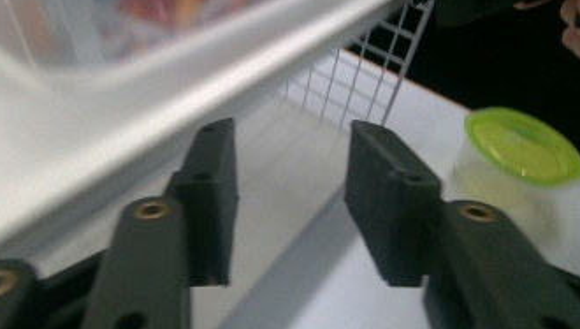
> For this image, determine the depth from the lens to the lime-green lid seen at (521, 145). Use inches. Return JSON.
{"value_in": 14.7}
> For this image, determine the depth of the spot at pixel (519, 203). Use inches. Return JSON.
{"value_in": 16.4}
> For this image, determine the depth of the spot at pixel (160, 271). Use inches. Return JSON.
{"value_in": 2.3}
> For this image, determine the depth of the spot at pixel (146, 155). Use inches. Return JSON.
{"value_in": 4.1}
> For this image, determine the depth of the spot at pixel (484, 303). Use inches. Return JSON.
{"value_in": 2.3}
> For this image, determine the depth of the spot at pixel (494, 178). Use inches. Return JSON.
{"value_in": 16.4}
